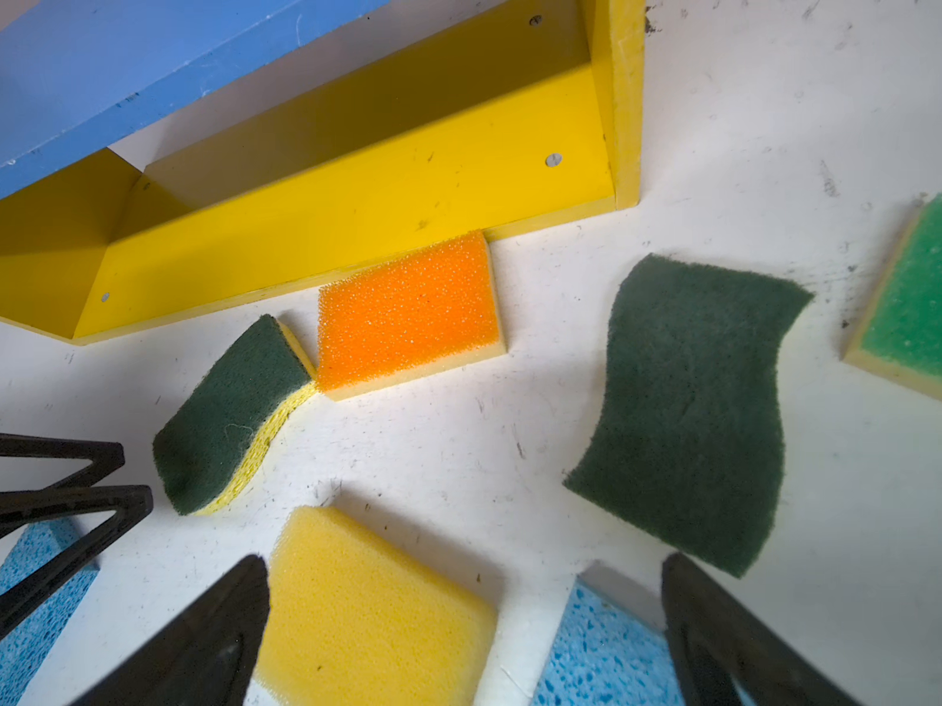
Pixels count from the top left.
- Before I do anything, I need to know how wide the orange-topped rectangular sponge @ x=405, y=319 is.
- 72 millimeters or so.
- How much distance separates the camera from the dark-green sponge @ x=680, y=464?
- 154 millimeters, roughly.
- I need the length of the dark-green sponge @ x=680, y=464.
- Probably 109 millimeters.
